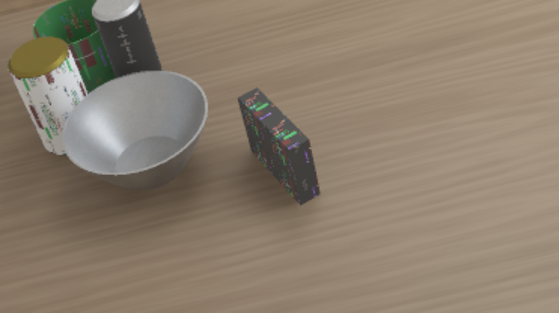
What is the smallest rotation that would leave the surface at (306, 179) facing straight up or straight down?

90°

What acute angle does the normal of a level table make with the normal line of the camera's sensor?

45°

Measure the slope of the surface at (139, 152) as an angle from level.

0°

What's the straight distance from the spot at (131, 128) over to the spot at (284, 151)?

8.5 inches

